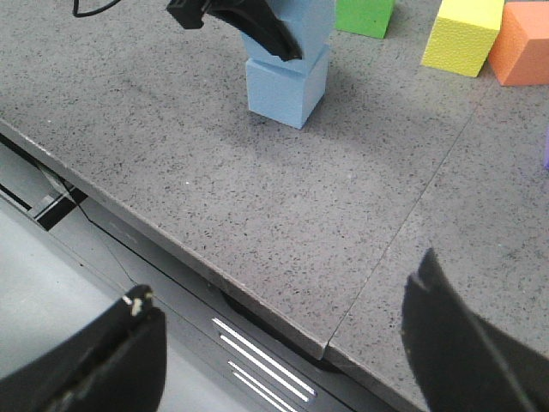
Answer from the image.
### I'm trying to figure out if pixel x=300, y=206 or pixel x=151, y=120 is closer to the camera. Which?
pixel x=300, y=206

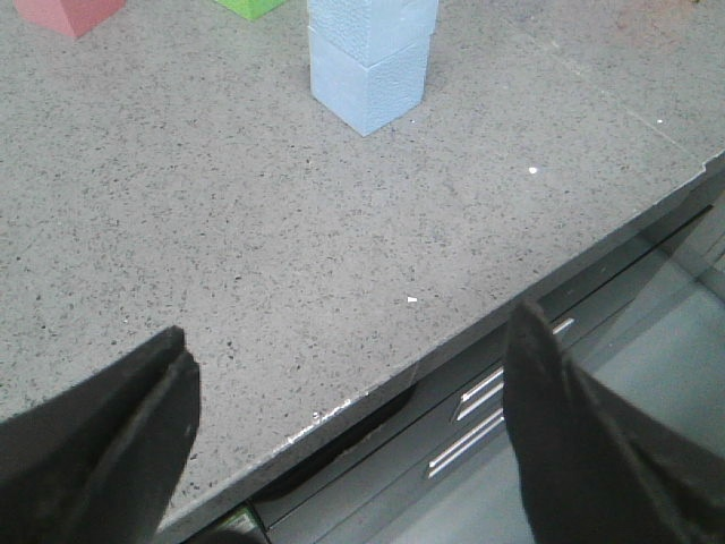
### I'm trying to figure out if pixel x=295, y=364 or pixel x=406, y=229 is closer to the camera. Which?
pixel x=295, y=364

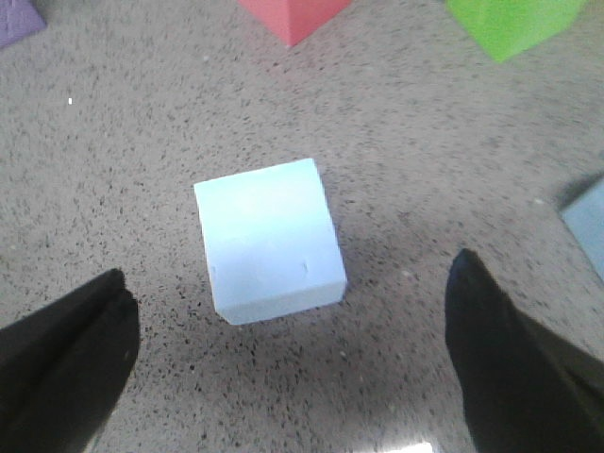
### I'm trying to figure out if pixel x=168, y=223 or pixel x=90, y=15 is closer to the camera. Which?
pixel x=168, y=223

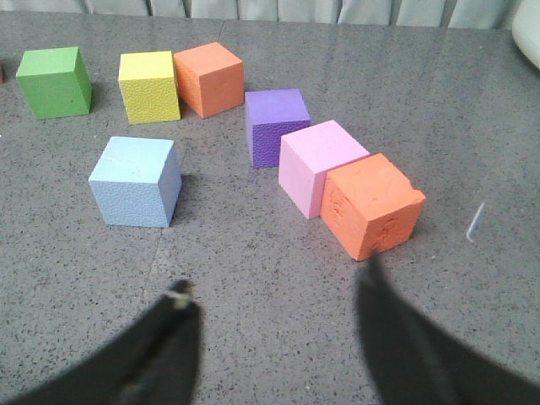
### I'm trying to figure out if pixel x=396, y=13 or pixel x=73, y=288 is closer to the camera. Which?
pixel x=73, y=288

